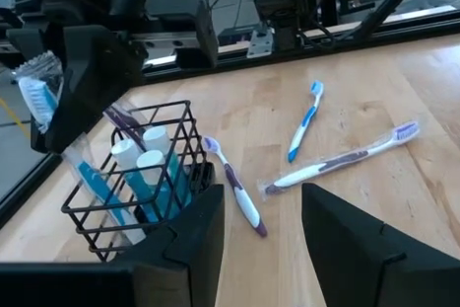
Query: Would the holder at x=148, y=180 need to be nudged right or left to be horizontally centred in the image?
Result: right
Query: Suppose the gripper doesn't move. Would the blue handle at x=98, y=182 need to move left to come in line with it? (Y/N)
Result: N.
